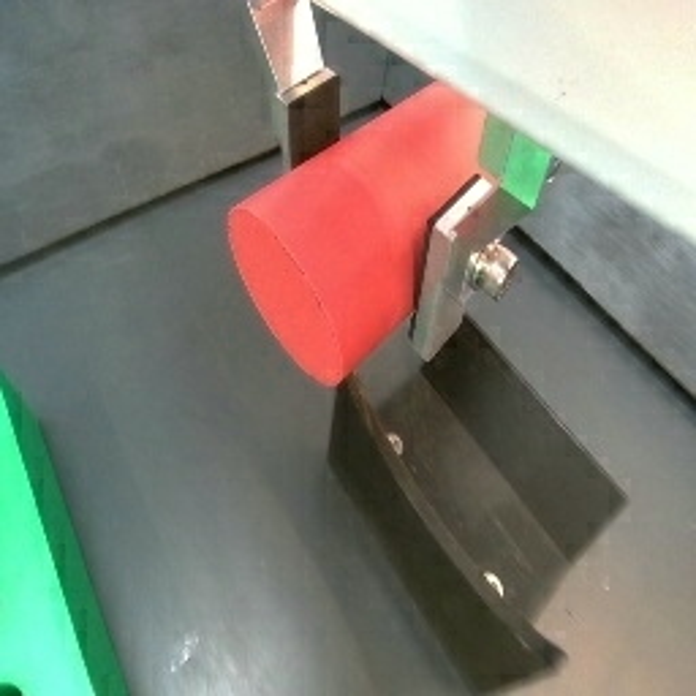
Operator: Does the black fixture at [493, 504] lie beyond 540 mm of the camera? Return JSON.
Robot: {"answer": false}
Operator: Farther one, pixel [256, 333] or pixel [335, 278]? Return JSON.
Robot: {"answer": "pixel [256, 333]"}
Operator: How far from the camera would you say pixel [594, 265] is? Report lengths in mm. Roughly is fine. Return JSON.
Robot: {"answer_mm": 329}
